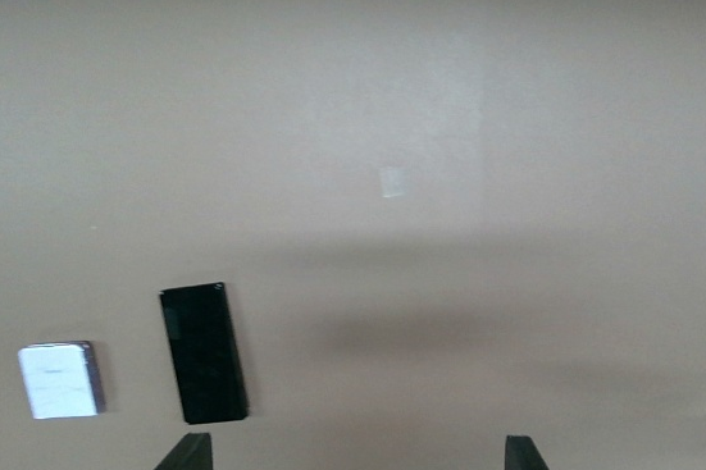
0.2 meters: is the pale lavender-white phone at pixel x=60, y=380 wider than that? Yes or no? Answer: No
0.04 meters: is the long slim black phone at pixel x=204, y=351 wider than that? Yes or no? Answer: Yes
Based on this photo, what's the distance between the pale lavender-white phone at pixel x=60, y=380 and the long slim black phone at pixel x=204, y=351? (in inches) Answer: 6.6 inches
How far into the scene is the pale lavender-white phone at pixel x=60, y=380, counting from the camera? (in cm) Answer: 55.1 centimeters
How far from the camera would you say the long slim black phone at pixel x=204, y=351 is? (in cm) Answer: 54.7 centimeters
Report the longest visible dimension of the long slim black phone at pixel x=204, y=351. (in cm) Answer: 15.8 centimeters
